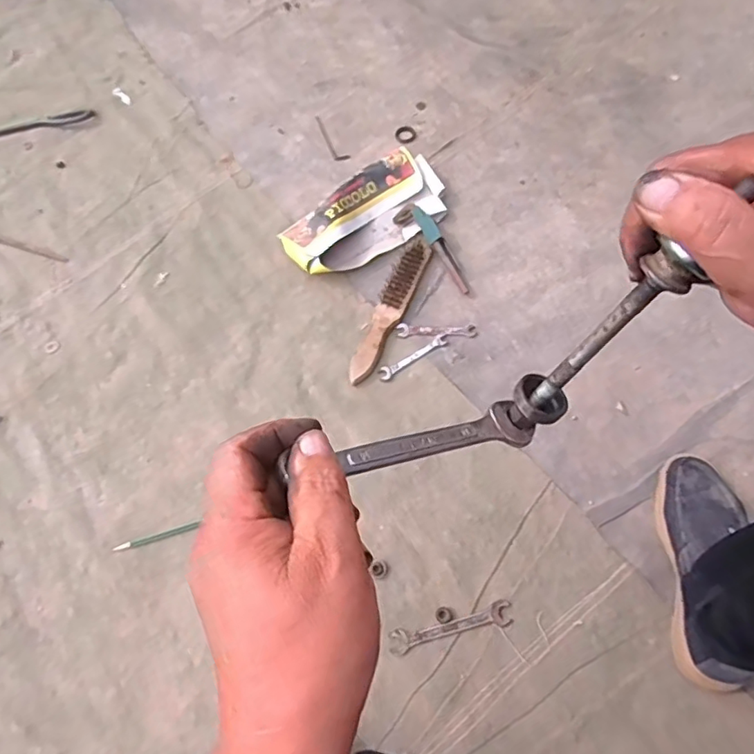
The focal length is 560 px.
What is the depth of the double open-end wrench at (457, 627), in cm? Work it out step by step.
Edges: (389, 639), (511, 606)
Actual size parallel to the image plane ≈ 16.0 cm
Size in pixels = √((511 - 389)² + (639 - 606)²) = 126 px
Depth = focal length · actual size / size in pixels = 560 · 16.0 / 126 = 71.1 cm
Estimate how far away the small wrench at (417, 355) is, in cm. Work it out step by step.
Edges: (378, 378), (447, 339)
Actual size parallel to the image plane ≈ 12.1 cm
Size in pixels = √((447 - 378)² + (378 - 339)²) = 79 px
Depth = focal length · actual size / size in pixels = 560 · 12.1 / 79 = 85.8 cm
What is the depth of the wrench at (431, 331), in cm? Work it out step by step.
Edges: (396, 330), (477, 330)
Actual size parallel to the image plane ≈ 12.7 cm
Size in pixels = 477 - 396 = 81 px
Depth = focal length · actual size / size in pixels = 560 · 12.7 / 81 = 87.8 cm
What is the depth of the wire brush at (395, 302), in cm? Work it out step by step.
Edges: (423, 239), (353, 386)
Actual size parallel to the image plane ≈ 25.4 cm
Size in pixels = √((423 - 353)² + (386 - 239)²) = 163 px
Depth = focal length · actual size / size in pixels = 560 · 25.4 / 163 = 87.3 cm
